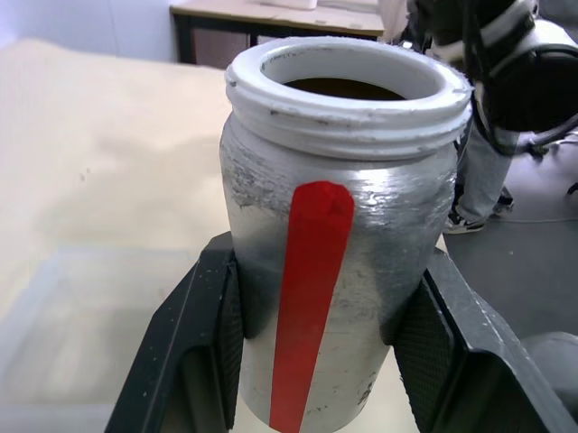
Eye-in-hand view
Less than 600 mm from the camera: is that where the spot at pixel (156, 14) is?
No
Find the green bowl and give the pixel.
The camera can't see the green bowl from here.
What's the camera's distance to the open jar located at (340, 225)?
57 mm
